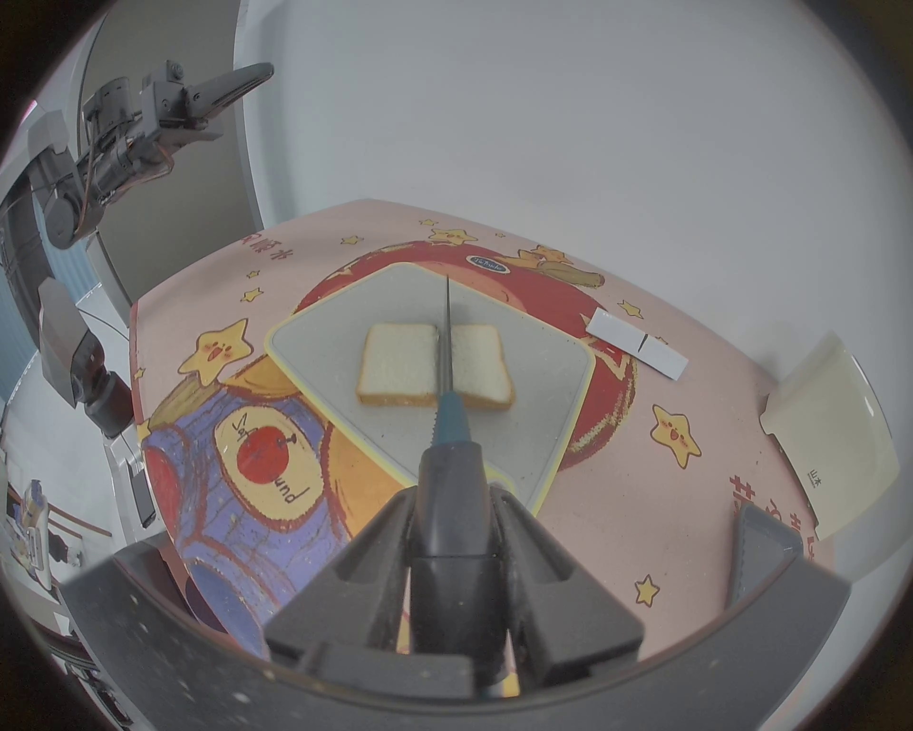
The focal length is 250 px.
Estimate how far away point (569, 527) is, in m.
0.122
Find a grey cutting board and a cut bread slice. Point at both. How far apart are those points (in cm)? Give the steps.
Grey cutting board: pixel (318, 346), depth ≈ 19.2 cm
Cut bread slice: pixel (483, 381), depth ≈ 17.2 cm
Offset in the image plane ≈ 13.8 cm
Depth offset = 19.2 − 17.2 = 2.0 cm
Distance = √(offset in the image plane² + depth offset²) = √(13.8² + 2.0²) = 13.9 cm
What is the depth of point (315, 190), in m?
0.626
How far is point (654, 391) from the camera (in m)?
0.203
